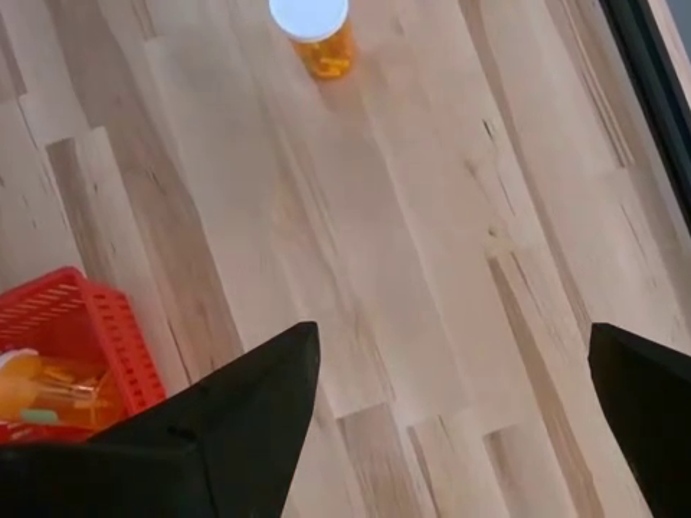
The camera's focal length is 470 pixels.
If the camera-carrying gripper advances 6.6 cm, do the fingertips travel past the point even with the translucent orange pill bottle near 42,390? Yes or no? no
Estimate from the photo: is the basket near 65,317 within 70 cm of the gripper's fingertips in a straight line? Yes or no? yes
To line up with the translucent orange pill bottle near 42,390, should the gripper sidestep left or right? left
